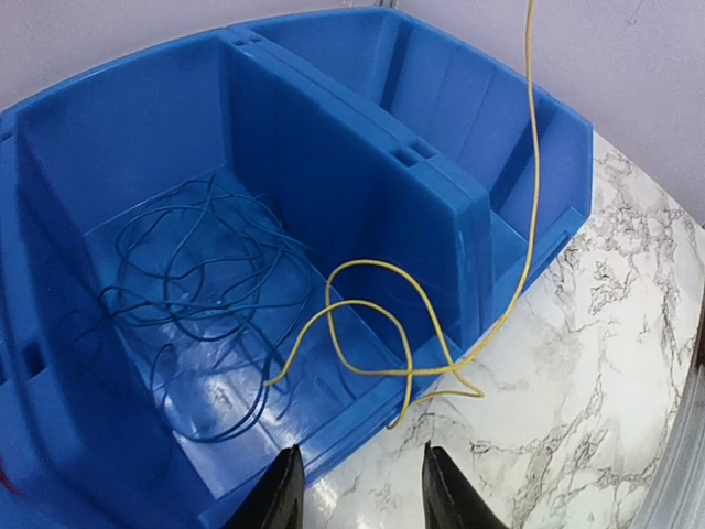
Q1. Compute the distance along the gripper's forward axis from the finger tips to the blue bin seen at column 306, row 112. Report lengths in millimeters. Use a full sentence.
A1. Measured along the approach axis, the fingertips are short of the blue bin seen at column 306, row 112 by 117 mm.

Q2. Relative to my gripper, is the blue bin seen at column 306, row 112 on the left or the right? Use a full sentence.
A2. Compared with the jaws, the blue bin seen at column 306, row 112 is off to the left.

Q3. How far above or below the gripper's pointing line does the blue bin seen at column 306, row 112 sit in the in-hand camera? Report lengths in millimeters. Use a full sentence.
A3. In the end effector's frame, the blue bin seen at column 306, row 112's up/down displacement from the approach line is 87 mm up.

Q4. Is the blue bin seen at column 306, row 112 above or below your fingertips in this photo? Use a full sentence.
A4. The blue bin seen at column 306, row 112 appears above the fingertips in the photo.

